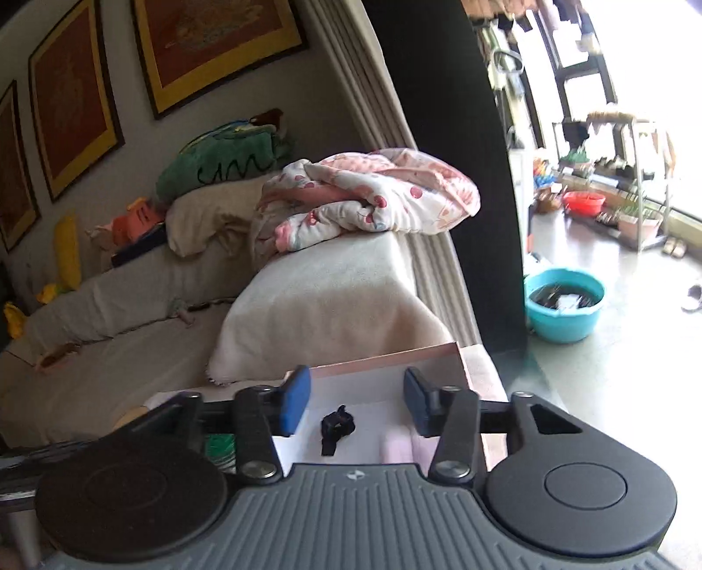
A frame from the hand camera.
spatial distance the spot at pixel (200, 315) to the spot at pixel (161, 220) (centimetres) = 44.8
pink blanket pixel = (373, 193)
